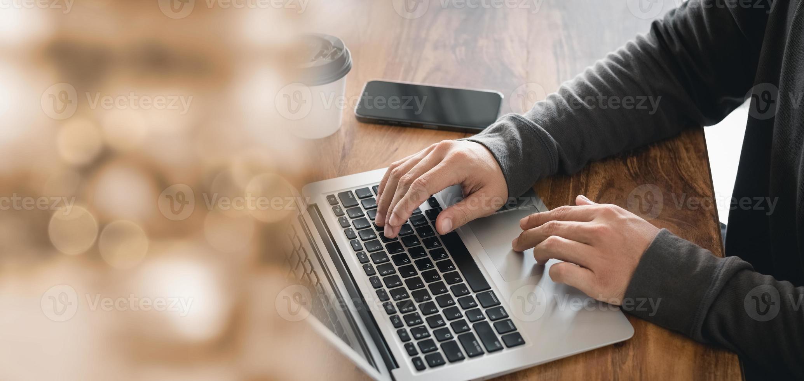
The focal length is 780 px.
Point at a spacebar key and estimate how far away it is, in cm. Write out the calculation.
Pixel: (465, 262)
Edges: (447, 234), (483, 290)
Size in the image = sqrt((483 - 447)^2 + (290 - 234)^2) = 67 px
True size: about 6.3 cm
Depth = focal length * true size / size in the image = 780 * 6.3 / 67 = 73.3 cm
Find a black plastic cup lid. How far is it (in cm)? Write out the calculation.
Pixel: (323, 60)
Edges: (301, 82), (341, 40)
Size in the image = sqrt((341 - 301)^2 + (82 - 40)^2) = 58 px
True size: about 5.8 cm
Depth = focal length * true size / size in the image = 780 * 5.8 / 58 = 78.0 cm
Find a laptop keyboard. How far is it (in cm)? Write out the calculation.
Pixel: (426, 284)
Edges: (341, 192), (487, 351)
Size in the image = sqrt((487 - 341)^2 + (351 - 192)^2) = 216 px
True size: about 19.5 cm
Depth = focal length * true size / size in the image = 780 * 19.5 / 216 = 70.4 cm
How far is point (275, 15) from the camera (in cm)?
38.1
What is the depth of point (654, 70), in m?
0.895
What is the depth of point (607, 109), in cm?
87.0
